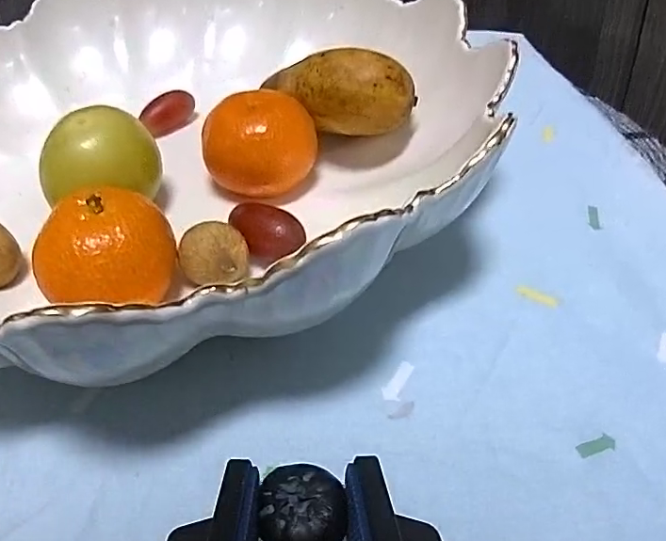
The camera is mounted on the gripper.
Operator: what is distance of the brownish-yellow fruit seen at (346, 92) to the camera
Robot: 21.6 centimeters
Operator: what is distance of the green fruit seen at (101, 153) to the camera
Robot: 19.3 centimeters
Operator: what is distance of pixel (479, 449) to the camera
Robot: 15.6 centimeters
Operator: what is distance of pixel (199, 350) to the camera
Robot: 18.3 centimeters
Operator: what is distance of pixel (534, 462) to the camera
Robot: 15.2 centimeters
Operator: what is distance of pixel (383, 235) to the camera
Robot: 12.7 centimeters
